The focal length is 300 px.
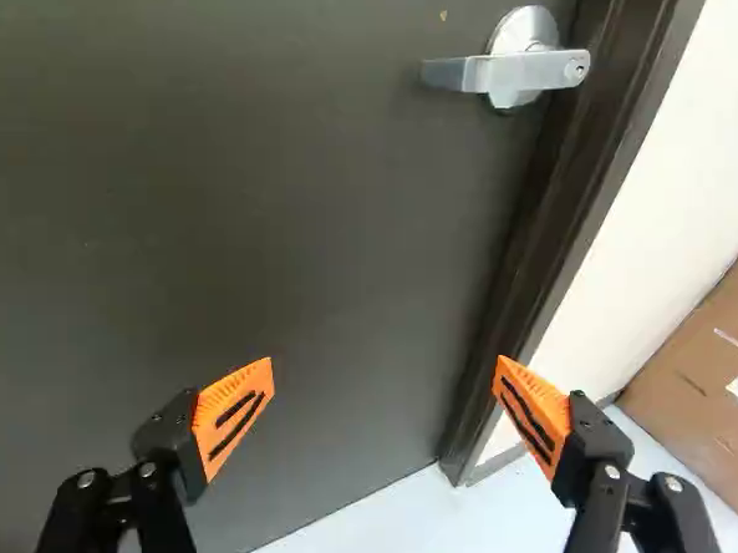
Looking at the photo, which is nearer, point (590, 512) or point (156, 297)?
point (590, 512)

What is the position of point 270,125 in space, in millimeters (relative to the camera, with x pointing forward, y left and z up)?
(256, 81, 124)

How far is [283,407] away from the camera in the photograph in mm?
463

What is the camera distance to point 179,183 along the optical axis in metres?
0.254

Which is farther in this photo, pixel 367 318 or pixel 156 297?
pixel 367 318

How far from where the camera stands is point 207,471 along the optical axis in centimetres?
12.0

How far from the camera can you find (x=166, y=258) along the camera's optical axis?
28.2 centimetres

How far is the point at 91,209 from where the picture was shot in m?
0.241

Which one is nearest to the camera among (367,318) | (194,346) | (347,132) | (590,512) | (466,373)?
(590,512)

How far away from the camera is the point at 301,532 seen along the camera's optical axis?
74.1cm

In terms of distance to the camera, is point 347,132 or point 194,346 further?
point 194,346

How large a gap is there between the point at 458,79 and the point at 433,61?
3.6 centimetres

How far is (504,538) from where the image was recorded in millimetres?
719

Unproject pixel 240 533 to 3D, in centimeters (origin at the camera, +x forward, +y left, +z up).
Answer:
(63.3, 29.1, -58.2)

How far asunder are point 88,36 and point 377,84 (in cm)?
19.9

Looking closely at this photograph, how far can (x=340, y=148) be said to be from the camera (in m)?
0.286

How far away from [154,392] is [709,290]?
1.264 metres

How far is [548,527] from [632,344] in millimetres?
545

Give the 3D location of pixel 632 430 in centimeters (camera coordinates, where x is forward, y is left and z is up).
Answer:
(96.6, -92.5, -53.8)

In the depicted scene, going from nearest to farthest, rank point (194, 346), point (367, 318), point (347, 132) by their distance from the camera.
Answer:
1. point (347, 132)
2. point (194, 346)
3. point (367, 318)

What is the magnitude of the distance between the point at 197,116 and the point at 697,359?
49.80 inches

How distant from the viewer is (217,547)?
0.623 m

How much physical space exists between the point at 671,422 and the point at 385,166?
125.4 centimetres
